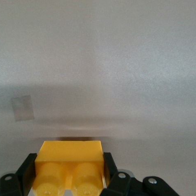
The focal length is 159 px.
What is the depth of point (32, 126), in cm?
19.3
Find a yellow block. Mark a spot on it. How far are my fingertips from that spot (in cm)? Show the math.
Where the fingertips would meet: at (70, 159), depth: about 16.4 cm
Yellow block: at (70, 163), depth: about 13.8 cm
Ahead = object depth - fingertip depth = 13.8 - 16.4 = -2.6 cm
Right of the fingertips: about 0.1 cm
Down from the fingertips: about -0.7 cm
Straight-line distance = sqrt(ahead^2 + right^2 + down^2) = sqrt((-2.6)^2 + 0.1^2 + (-0.7)^2) = 2.7 cm
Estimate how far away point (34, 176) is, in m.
0.15
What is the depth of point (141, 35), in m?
0.18
